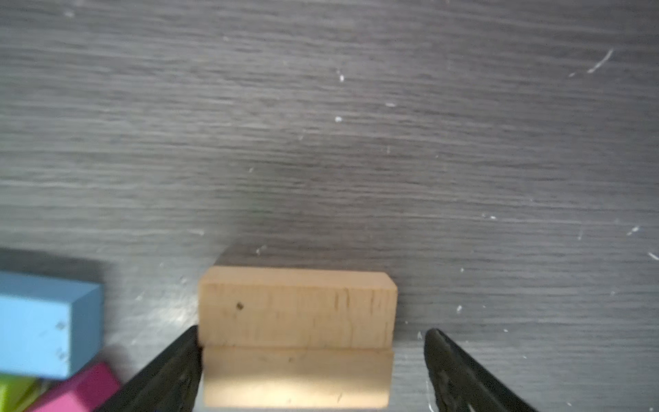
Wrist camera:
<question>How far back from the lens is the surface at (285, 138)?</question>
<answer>9.2cm.</answer>
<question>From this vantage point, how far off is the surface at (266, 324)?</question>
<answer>8.3cm.</answer>
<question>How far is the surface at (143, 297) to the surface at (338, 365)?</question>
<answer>8.6cm.</answer>
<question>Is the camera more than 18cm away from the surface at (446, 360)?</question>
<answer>No.</answer>
